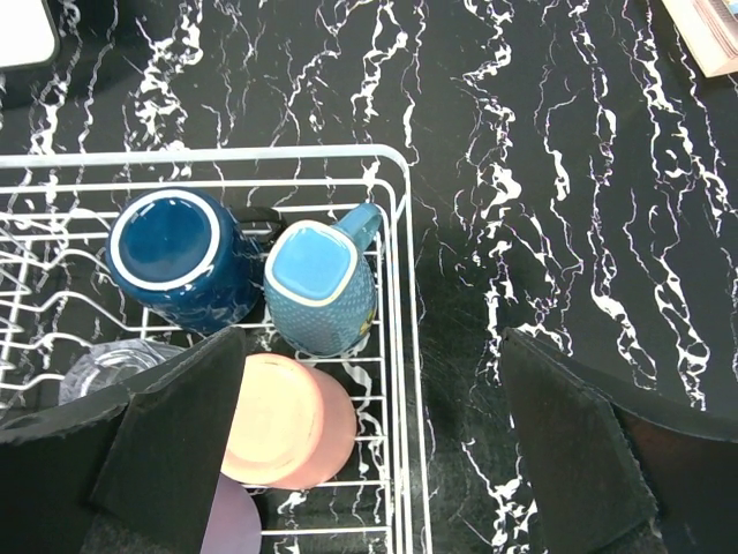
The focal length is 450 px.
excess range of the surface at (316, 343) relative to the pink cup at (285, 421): 9.4 centimeters.
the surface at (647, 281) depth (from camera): 38.9 centimeters.
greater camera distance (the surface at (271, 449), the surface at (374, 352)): The surface at (374, 352).
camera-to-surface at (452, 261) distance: 39.7 centimeters.
